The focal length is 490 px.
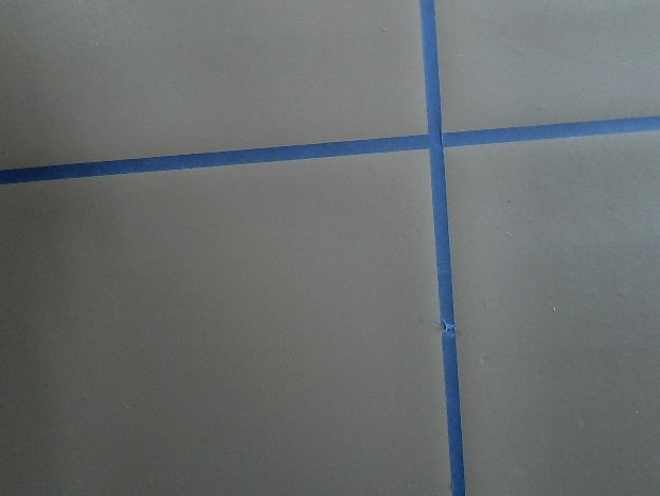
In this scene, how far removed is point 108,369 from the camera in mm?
353

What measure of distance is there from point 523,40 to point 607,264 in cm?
16.6

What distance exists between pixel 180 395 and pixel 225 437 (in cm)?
4.4

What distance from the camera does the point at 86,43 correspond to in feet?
1.12

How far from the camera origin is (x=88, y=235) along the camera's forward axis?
34.8 centimetres

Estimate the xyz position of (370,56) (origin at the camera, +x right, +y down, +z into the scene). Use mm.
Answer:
(28, -132, 340)

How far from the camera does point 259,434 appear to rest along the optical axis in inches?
13.99

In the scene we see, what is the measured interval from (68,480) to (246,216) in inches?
9.21

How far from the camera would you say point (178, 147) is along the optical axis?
0.34 meters

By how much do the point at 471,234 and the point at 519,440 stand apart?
0.15 m

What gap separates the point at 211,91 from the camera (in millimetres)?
342

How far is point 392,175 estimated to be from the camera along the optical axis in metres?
0.34

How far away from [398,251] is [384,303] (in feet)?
0.13

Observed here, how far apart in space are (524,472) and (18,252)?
1.300 feet

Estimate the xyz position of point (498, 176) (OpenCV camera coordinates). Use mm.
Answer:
(117, -50, 344)

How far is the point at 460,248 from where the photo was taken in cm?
34.7

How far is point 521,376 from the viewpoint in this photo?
0.35 m

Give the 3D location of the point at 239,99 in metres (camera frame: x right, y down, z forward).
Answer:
(-0.062, -0.103, 0.343)
